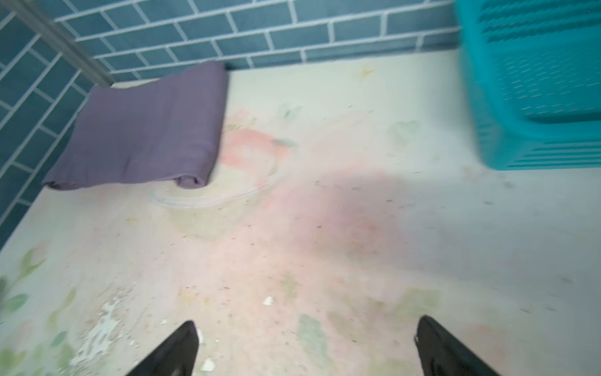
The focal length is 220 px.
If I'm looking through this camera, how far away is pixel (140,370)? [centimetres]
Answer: 6.5 centimetres
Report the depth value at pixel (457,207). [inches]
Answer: 10.4 inches
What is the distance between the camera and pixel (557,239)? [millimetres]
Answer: 225 millimetres
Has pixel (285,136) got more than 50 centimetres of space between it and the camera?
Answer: no
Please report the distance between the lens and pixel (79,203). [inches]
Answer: 17.8 inches
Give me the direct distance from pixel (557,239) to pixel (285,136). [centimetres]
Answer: 35.4 centimetres
